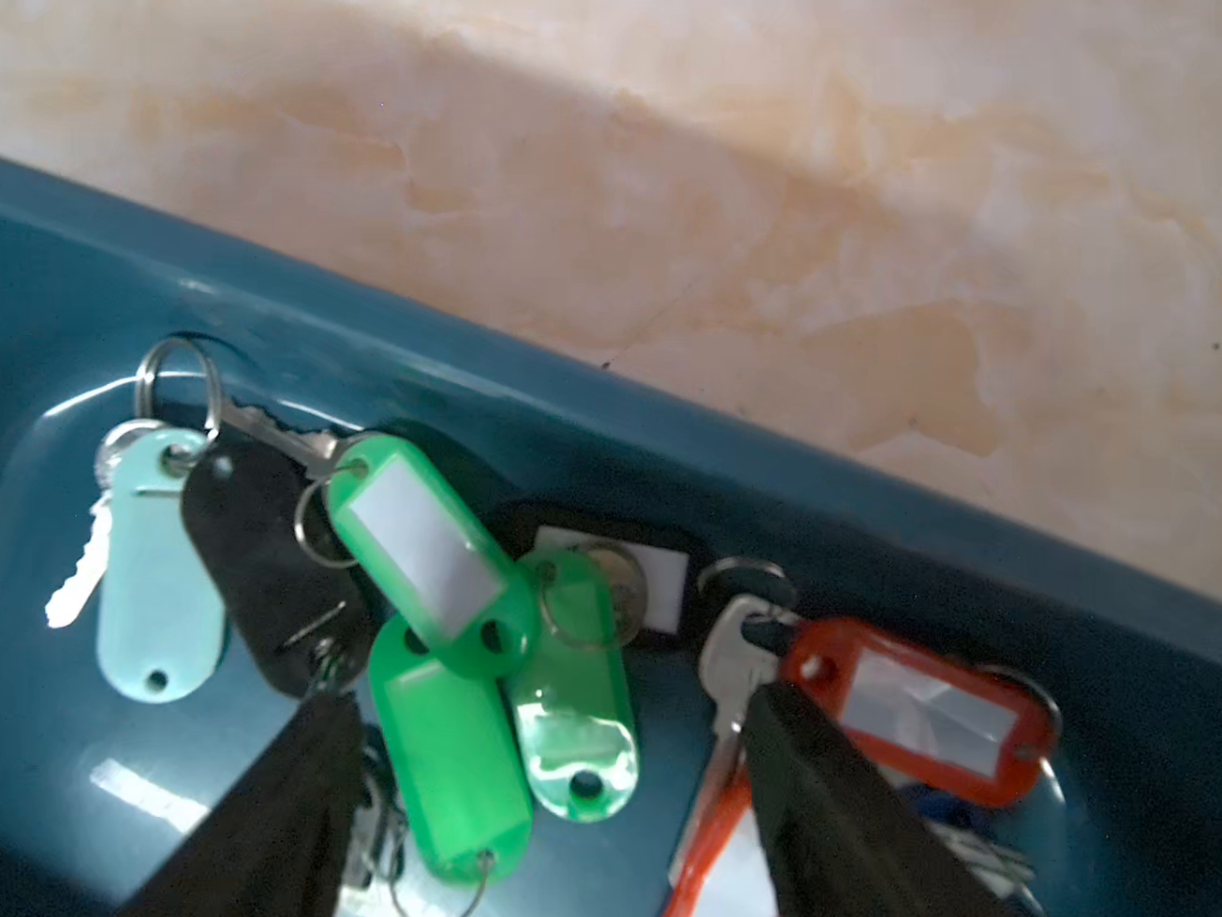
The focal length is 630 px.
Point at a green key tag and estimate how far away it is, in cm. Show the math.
Location: (413, 536)
Opposite edges: (344, 453), (519, 664)
Span in pixels = sqrt((519 - 344)**2 + (664 - 453)**2) = 274 px
Actual span ~ 4.9 cm
Distance from the camera = focal length * actual span / span in pixels = 630 * 4.9 / 274 = 11.3 cm
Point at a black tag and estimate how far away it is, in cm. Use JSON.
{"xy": [244, 485], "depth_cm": 12.1}
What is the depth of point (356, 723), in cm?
9.5
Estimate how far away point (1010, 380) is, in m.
0.130
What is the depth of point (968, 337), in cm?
13.1
